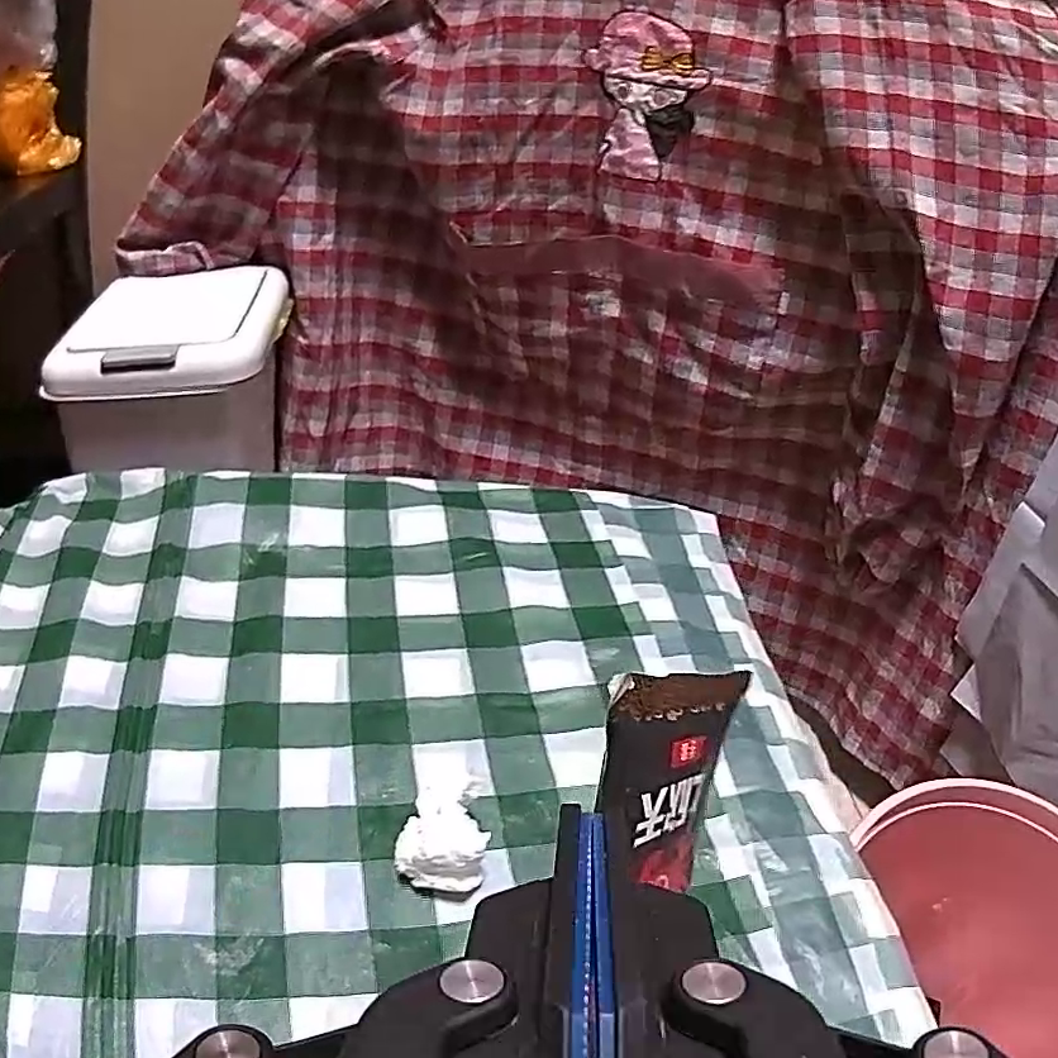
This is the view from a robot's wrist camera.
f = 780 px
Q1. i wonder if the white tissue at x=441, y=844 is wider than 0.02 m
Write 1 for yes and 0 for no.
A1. 1

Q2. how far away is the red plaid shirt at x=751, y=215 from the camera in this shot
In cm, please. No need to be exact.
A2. 58 cm.

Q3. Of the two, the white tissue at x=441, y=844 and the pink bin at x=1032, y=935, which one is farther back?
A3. The pink bin.

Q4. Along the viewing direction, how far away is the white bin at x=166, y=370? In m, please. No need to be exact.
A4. 0.50 m.

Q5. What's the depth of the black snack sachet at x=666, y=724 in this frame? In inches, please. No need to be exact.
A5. 6 in.

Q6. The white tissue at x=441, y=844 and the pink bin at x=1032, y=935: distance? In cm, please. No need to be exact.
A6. 42 cm.

